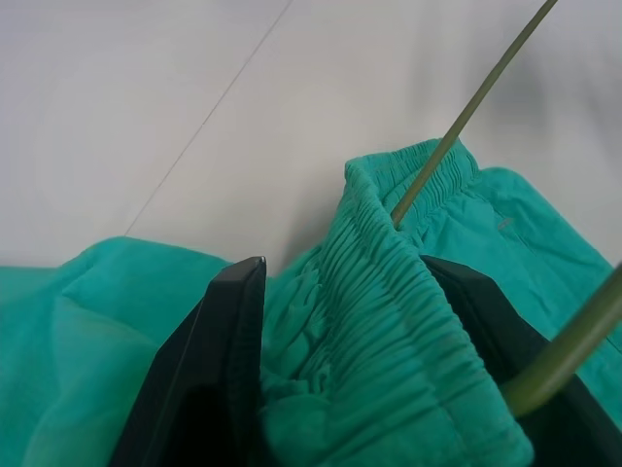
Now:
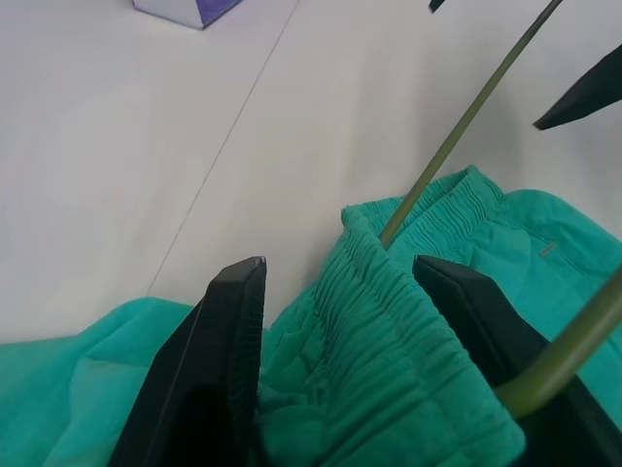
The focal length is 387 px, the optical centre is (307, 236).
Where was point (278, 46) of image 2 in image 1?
[282, 20]
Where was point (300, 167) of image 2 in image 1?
[294, 128]
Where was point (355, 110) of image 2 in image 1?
[349, 86]
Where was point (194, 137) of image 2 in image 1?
[194, 89]
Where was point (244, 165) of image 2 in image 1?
[241, 119]
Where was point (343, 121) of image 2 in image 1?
[338, 93]
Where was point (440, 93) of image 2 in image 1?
[429, 82]
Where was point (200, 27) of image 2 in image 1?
out of view
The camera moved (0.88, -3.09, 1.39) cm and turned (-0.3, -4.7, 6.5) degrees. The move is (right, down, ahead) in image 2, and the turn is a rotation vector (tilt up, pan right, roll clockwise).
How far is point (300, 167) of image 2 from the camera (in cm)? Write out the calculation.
In image 1: (294, 128)
Lens distortion: small
Without the rotation = (294, 128) rotated by (0.3, 4.7, -6.5) degrees = (313, 126)
Disparity in y = 126 - 167 = -41 px
Pixels from centre = 126 - 236 = -110 px
Depth = (focal length * move down - pixels from centre * move ahead) / disparity = (387 * (-3.09) - (-110) * 1.39) / (-41) = (-1195.83 - (-152.9)) / (-41) = -1042.93 / (-41) = 25.4 cm
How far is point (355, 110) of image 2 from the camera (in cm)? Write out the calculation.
In image 1: (349, 86)
Lens distortion: small
Without the rotation = (349, 86) rotated by (0.3, 4.7, -6.5) degrees = (364, 76)
Disparity in y = 76 - 110 = -34 px
Pixels from centre = 76 - 236 = -160 px
Depth = (focal length * move down - pixels from centre * move ahead) / disparity = (387 * (-3.09) - (-160) * 1.39) / (-34) = (-1195.83 - (-222.4)) / (-34) = -973.43 / (-34) = 28.6 cm
